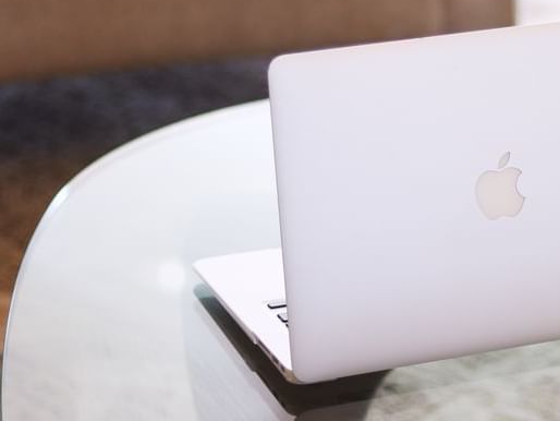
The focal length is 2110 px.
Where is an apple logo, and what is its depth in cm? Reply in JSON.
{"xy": [500, 191], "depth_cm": 143.3}
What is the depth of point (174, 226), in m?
1.693
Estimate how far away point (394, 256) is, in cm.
141.0
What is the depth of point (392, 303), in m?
1.413
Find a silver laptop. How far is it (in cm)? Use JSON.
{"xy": [474, 193], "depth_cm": 142.3}
